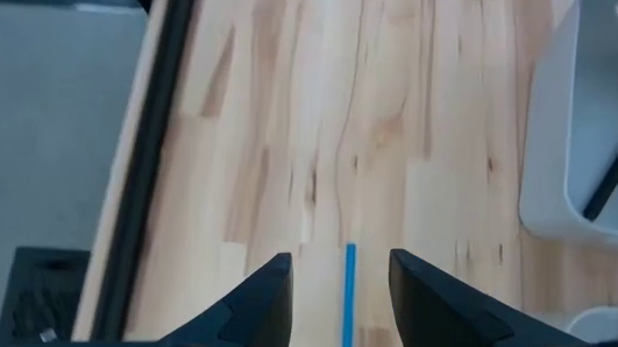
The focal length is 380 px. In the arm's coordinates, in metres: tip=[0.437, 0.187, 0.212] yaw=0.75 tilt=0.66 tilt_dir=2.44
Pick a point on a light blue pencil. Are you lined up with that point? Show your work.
Light blue pencil: pixel (349, 326)
Going straight down, the gripper lands at: (342, 302)
Error right in the image ≈ 0.006 m
Error up in the image ≈ -0.019 m
Image right, in the arm's axes = (cos(yaw), sin(yaw)) = (cos(0.75), sin(0.75)) = (0.732, 0.682)
Image up, in the arm's axes = (-sin(yaw), cos(yaw)) = (-0.682, 0.732)
Move = error right × image right + error up × image up = 0.006 × (0.732, 0.682) + (-0.019) × (-0.682, 0.732) = (0.017, -0.010) m
New position = tip + move = (0.437, 0.187) + (0.017, -0.010) = (0.454, 0.177) m
Distance to move = √(0.017² + (-0.010)²) = 0.01972 m
Lined up (within 0.02 m)? 0.01972 < 0.02, so yes
